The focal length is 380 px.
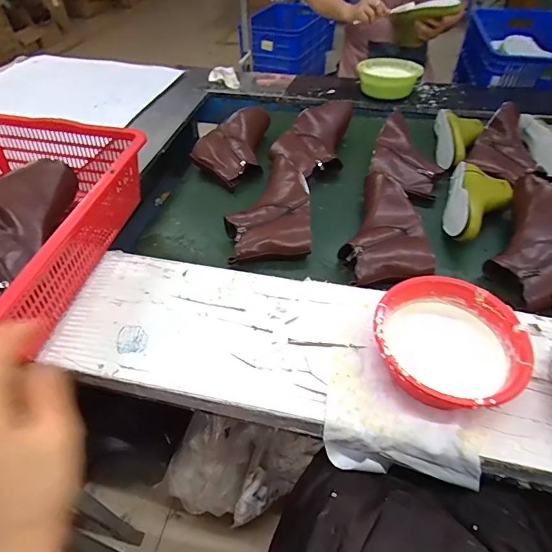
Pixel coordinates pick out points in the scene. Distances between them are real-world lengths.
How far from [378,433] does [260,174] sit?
0.662 m

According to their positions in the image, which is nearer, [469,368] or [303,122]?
[469,368]

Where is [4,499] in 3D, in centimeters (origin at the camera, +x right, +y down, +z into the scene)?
(-15.7, 13.0, 22.2)

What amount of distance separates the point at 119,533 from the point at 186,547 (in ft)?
0.603

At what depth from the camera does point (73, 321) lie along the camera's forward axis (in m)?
0.611

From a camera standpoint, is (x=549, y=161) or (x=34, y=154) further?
(x=549, y=161)

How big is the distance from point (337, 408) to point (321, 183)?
0.563m

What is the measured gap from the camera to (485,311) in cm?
54.4

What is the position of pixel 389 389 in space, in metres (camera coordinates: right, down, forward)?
(0.154, 0.154, 0.519)

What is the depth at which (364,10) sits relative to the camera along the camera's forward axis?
1188 mm

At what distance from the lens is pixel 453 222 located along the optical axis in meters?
0.739

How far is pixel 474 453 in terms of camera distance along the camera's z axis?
464 mm

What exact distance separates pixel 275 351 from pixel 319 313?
0.098m

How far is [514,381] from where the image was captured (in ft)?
1.515

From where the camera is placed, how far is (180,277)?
66.5 centimetres

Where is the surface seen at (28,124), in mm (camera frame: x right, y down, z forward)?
(-490, -299, 757)

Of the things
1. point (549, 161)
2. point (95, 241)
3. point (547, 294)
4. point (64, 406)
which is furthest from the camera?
point (549, 161)

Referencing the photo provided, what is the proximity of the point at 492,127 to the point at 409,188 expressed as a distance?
0.949 feet

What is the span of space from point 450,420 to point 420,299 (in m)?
0.173

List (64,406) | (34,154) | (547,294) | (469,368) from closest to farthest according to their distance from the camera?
1. (64,406)
2. (469,368)
3. (547,294)
4. (34,154)

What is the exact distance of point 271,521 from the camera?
1067mm

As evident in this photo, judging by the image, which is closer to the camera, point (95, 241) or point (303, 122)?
point (95, 241)

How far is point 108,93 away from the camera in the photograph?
115.3cm
